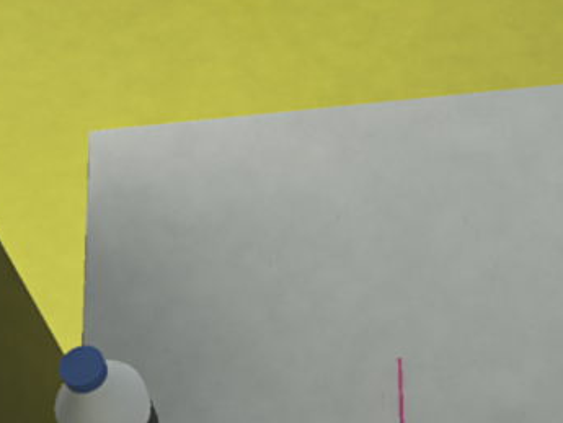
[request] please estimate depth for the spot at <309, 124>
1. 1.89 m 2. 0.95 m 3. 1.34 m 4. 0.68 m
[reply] 2. 0.95 m
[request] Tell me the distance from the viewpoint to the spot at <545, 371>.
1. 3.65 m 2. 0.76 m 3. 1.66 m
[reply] 2. 0.76 m
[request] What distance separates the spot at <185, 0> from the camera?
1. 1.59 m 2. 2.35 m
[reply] 2. 2.35 m
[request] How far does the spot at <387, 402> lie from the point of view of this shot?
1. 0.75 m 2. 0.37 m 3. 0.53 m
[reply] 1. 0.75 m
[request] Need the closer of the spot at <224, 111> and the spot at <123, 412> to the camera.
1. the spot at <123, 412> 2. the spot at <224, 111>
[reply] 1. the spot at <123, 412>
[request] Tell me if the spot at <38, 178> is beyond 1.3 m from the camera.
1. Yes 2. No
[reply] 1. Yes
